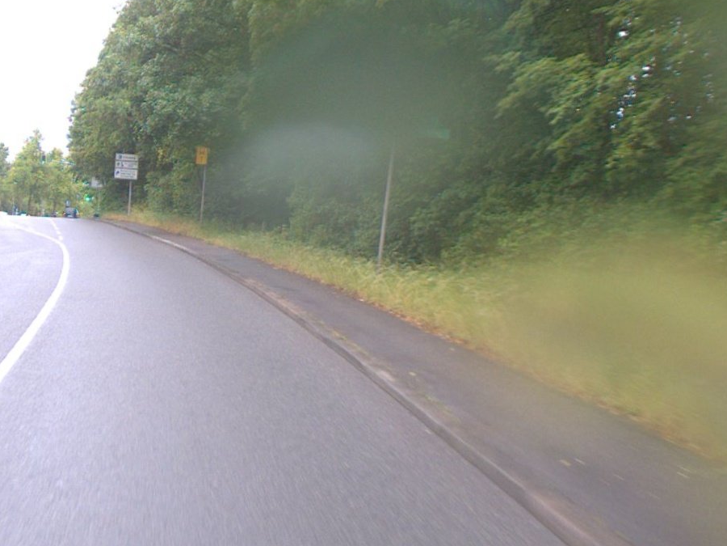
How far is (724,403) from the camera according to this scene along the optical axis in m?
8.21

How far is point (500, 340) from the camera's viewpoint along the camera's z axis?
1294 centimetres

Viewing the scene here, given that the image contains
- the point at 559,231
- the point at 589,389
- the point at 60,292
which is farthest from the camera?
the point at 559,231

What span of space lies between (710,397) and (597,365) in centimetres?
222

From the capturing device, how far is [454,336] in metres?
14.5

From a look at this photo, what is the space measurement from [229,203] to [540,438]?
43.4m

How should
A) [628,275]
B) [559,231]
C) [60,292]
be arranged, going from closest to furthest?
[628,275], [60,292], [559,231]

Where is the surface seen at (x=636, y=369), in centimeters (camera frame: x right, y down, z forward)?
(198, 67, 992)

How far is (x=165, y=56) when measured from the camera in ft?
162

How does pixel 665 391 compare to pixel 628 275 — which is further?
pixel 628 275

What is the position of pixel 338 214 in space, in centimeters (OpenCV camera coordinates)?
(-61, -135, 3176)

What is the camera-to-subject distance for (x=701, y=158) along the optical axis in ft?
62.6

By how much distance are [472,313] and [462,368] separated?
2.40 meters

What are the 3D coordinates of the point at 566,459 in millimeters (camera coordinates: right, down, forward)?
(1138, 999, 7633)

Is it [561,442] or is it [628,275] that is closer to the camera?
[561,442]

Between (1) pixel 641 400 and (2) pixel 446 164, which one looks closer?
(1) pixel 641 400

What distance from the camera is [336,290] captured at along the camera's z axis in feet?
69.0

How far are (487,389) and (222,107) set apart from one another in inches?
1460

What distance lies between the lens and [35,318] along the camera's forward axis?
1633 cm

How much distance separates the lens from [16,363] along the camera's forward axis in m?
11.8

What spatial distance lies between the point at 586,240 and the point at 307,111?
771 cm

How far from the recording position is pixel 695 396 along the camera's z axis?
8.63 m

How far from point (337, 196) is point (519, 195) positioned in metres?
7.19
